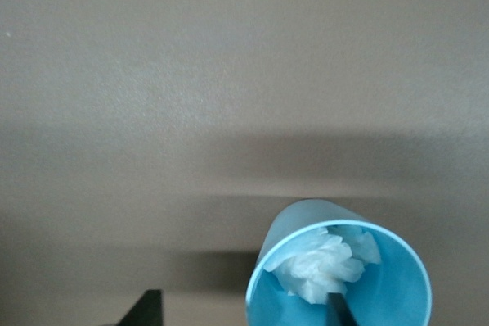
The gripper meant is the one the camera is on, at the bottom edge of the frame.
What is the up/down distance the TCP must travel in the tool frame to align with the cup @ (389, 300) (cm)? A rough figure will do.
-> 1 cm up
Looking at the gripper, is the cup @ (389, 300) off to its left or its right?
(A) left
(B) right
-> (B)
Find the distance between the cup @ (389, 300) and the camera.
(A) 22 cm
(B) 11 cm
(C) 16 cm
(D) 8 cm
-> (C)
